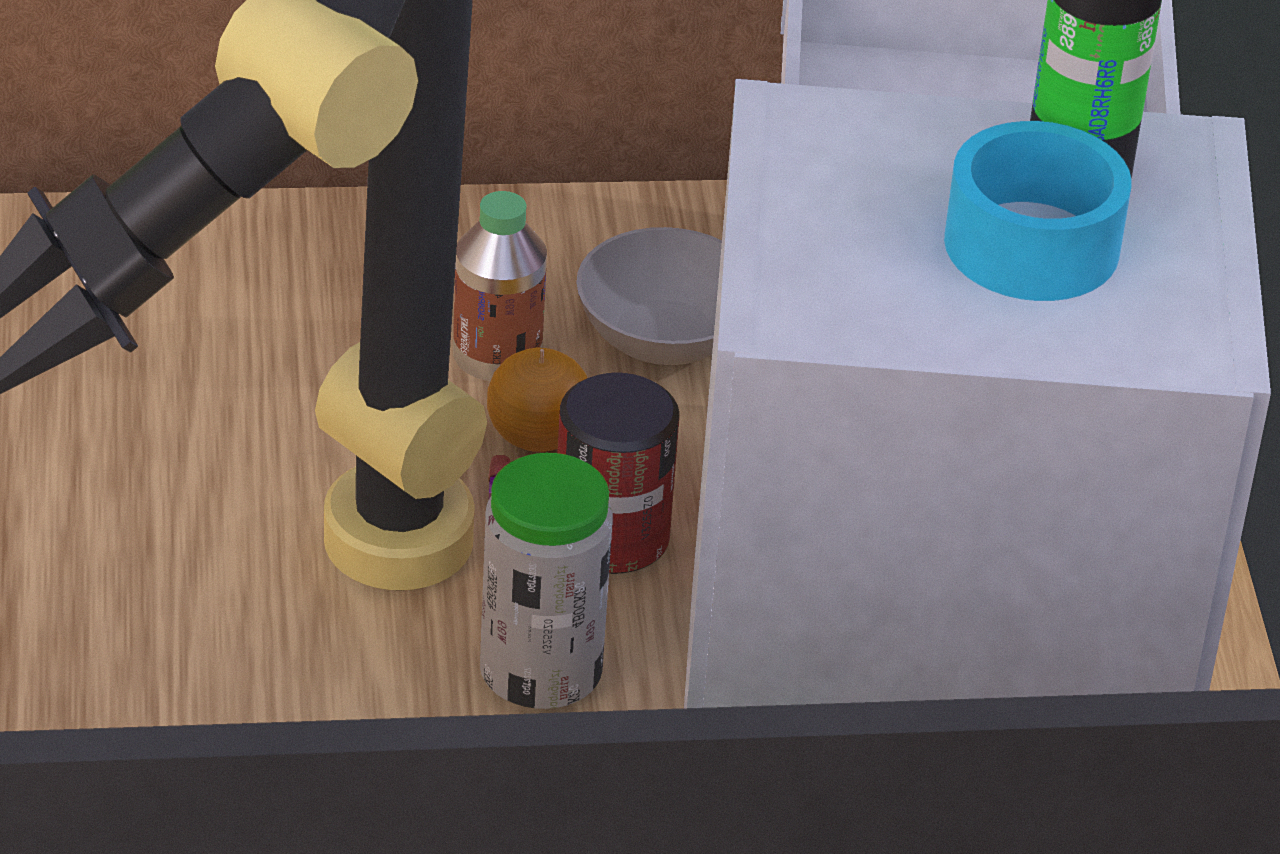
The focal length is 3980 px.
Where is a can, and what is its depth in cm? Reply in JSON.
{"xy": [627, 458], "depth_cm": 243.2}
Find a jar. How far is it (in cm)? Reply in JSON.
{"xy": [545, 580], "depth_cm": 232.9}
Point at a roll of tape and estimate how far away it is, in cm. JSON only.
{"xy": [1030, 242], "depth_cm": 207.5}
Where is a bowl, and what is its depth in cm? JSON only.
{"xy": [654, 293], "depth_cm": 270.1}
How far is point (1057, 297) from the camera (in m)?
2.10
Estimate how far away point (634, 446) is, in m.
2.43
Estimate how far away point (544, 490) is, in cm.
233.1
